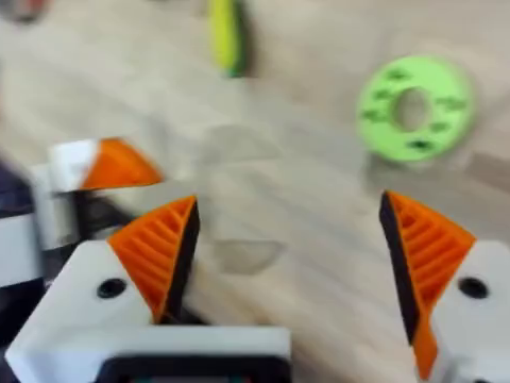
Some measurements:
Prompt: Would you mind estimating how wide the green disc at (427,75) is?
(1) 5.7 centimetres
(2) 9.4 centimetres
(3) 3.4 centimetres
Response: (2)

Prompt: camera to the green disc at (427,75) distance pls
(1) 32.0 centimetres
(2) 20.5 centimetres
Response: (1)

